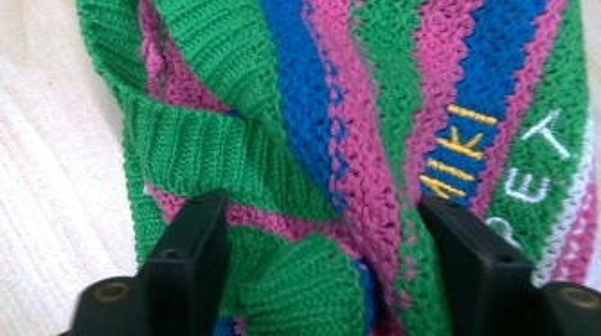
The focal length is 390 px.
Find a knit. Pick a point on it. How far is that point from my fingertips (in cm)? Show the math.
Where the fingertips would meet: at (311, 214), depth: about 11.2 cm
Knit: at (366, 94), depth: about 8.0 cm
Ahead = object depth - fingertip depth = 8.0 - 11.2 = -3.2 cm
Right of the fingertips: about 0.9 cm
Down from the fingertips: about -2.7 cm
Total distance = sqrt(ahead^2 + right^2 + down^2) = sqrt((-3.2)^2 + 0.9^2 + (-2.7)^2) = 4.3 cm
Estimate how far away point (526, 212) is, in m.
0.086
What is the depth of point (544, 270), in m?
0.084
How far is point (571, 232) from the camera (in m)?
0.083
